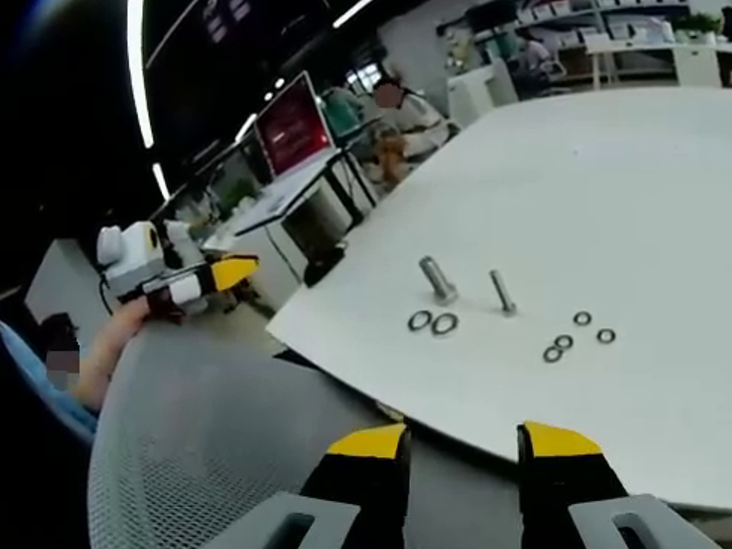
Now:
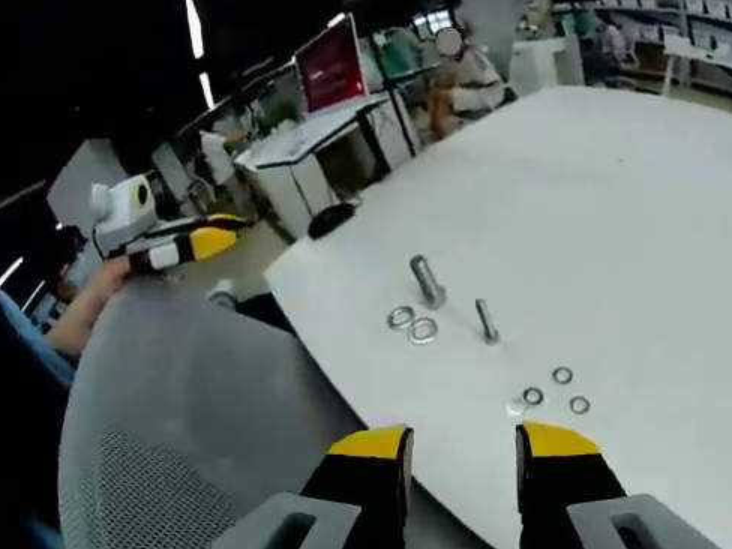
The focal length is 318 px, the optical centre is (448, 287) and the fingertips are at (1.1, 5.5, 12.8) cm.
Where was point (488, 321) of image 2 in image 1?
[504, 294]
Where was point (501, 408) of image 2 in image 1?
[533, 362]
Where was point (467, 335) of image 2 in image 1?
[485, 316]
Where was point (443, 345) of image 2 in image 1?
[465, 331]
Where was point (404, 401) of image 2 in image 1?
[439, 386]
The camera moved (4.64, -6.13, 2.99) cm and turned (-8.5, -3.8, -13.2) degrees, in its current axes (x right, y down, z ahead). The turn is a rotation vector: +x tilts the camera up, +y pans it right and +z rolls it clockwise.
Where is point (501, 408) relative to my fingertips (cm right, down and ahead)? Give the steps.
Match in image 1: (533, 362)
Lens distortion: small
With the camera's turn undone = (533, 362) rotated by (8.5, 3.8, 13.2) degrees = (539, 334)
Disparity in y = 334 - 408 = -74 px
Pixels from centre = 334 - 287 = 47 px
Depth = (focal length * move down - pixels from centre * move ahead) / disparity = (318 * (-6.13) - 47 * 2.99) / (-74) = (-1949.34 - 140.53) / (-74) = -2089.87 / (-74) = 28.2 cm
Right of the camera ~ 4.9 cm
Down from the camera ~ 11.4 cm
Offset = (right, down, depth) - fingertips = (4.9, 11.4, 28.2) - (1.1, 5.5, 12.8) = (3.8, 5.9, 15.4) cm
Between the fingers? no
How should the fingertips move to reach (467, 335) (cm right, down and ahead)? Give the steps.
Match in image 1: (485, 316)
Lens distortion: small
With the camera's turn undone = (485, 316) rotated by (8.5, 3.8, 13.2) degrees = (504, 279)
Disparity in y = 279 - 335 = -56 px
Pixels from centre = 279 - 287 = -8 px
Depth = (focal length * move down - pixels from centre * move ahead) / disparity = (318 * (-6.13) - (-8) * 2.99) / (-56) = (-1949.34 - (-23.92)) / (-56) = -1925.42 / (-56) = 34.4 cm
Right of the camera = (x - centre x) * depth / focal length = (467 - 448) * 34.4 / 318 = 2.1 cm
Down from the camera = (y - centre y) * depth / focal length = (335 - 287) * 34.4 / 318 = 5.2 cm
Offset = (right, down, depth) - fingertips = (2.1, 5.2, 34.4) - (1.1, 5.5, 12.8) = (1.0, -0.3, 21.6) cm
Between the fingers? no
